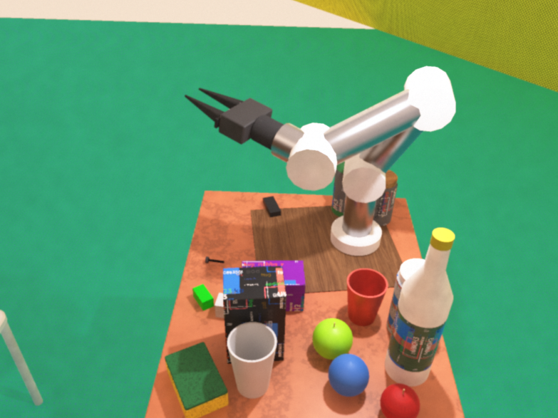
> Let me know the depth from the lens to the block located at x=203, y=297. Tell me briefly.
Estimated at 98.1 centimetres.
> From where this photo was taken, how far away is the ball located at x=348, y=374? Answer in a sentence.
The ball located at x=348, y=374 sits about 80.7 centimetres away.
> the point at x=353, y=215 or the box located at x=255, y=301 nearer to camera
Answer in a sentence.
The box located at x=255, y=301 sits closer.
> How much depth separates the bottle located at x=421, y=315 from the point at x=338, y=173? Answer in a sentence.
The point at x=338, y=173 is farther by 40.4 centimetres.
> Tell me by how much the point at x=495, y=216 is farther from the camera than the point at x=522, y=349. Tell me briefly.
69.6 centimetres, approximately.
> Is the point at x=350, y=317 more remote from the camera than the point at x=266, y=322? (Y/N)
Y.
